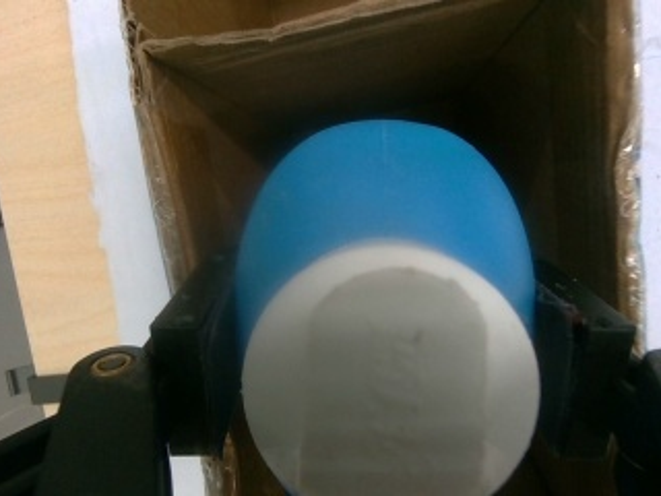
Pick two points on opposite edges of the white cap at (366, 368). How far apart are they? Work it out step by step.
True span ≈ 4.1 cm
Endpoints: (244, 368), (536, 368)
Span in pixels = 536 - 244 = 292 px
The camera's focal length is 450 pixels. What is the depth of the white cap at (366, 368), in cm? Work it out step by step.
Distance = focal length * true span / span in pixels = 450 * 4.1 / 292 = 6.3 cm
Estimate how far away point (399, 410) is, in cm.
6.2
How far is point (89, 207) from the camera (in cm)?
30.2
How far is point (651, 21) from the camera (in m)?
0.219
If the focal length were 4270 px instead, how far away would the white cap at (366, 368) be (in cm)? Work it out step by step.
Distance = focal length * true span / span in pixels = 4270 * 4.1 / 292 = 60.0 cm
